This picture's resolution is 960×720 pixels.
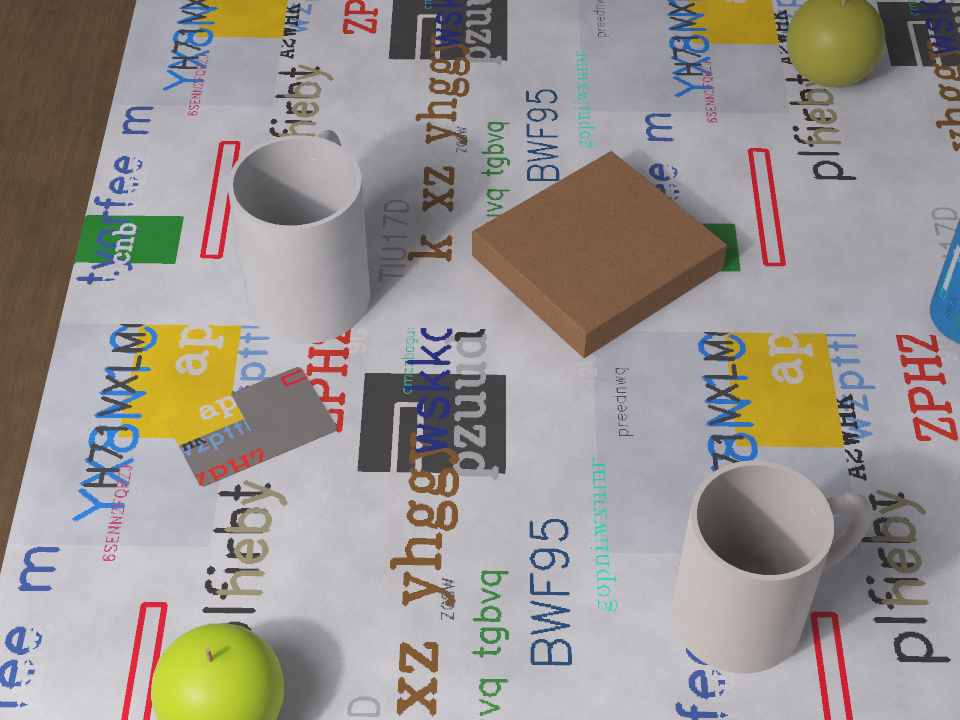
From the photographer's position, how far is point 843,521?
34.61 inches

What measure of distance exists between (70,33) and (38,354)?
65.4 cm

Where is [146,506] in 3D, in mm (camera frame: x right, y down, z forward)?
(-187, 82, 883)

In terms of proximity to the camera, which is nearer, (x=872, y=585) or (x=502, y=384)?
(x=872, y=585)

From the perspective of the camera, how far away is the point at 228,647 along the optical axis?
2.500ft

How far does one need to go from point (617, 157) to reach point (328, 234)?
0.753ft

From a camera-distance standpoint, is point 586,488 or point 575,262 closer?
point 586,488

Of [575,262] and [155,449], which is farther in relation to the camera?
[575,262]

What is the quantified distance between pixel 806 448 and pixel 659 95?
31.0 cm

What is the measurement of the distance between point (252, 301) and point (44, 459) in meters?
0.15

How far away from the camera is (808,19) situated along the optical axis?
1.07 meters

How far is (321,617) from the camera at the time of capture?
0.84 meters

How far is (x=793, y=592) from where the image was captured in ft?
2.50

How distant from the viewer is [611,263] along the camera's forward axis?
0.97m

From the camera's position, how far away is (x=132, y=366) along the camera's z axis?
3.104 feet

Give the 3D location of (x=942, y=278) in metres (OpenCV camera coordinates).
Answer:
(0.277, -0.049, 0.944)

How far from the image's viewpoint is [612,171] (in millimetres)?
1019
